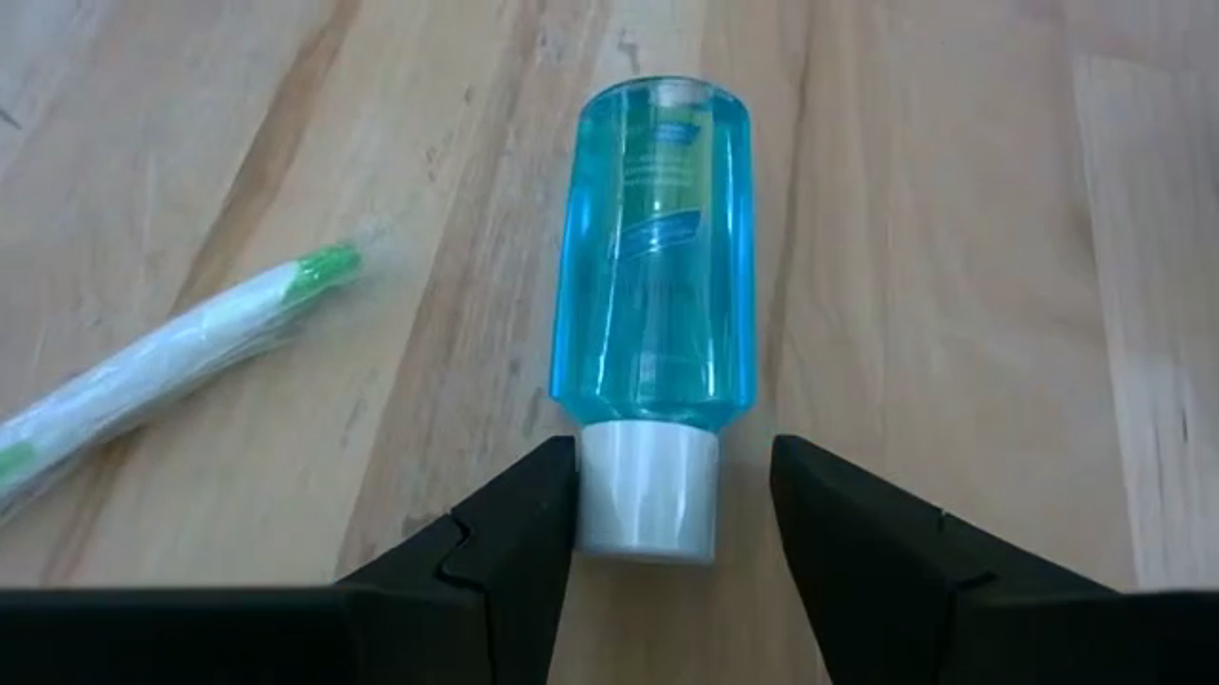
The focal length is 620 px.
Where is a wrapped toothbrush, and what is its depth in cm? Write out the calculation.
Location: (155, 371)
Edge pixels: (146, 333), (184, 392)
Size in pixels = sqrt((184 - 146)^2 + (392 - 333)^2) = 70 px
True size ≈ 1.3 cm
Depth = focal length * true size / size in pixels = 620 * 1.3 / 70 = 11.5 cm
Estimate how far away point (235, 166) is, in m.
0.136
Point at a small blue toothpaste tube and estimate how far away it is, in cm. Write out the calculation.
Location: (650, 286)
Edge pixels: (557, 319), (753, 319)
Size in pixels = 753 - 557 = 196 px
True size ≈ 3.4 cm
Depth = focal length * true size / size in pixels = 620 * 3.4 / 196 = 10.8 cm
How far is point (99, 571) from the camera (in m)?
0.105
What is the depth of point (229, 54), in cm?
14.7
